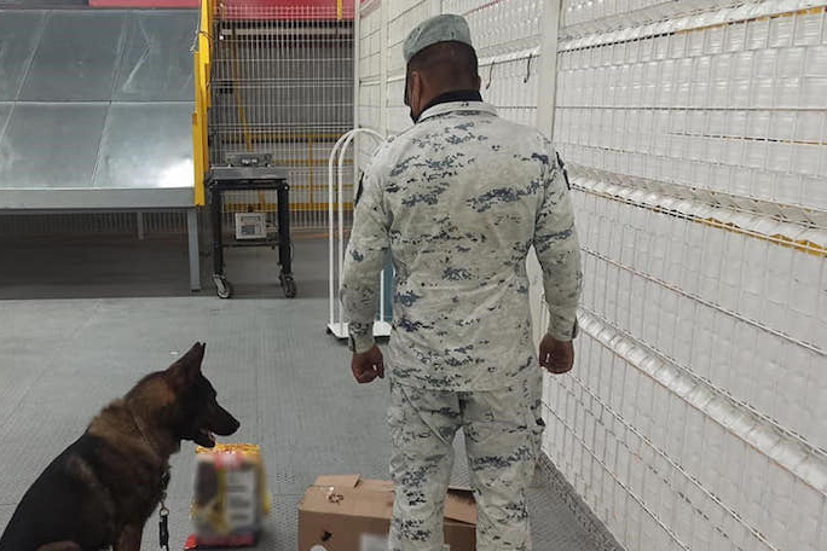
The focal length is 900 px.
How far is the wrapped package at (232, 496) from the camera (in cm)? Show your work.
Endpoints: (227, 443), (227, 547)
Real span ≈ 33.6 cm
Span in the image = 547 − 443 = 104 px
Distance = focal length × real span ÷ span in the image = 900 × 33.6 ÷ 104 = 290.8 cm
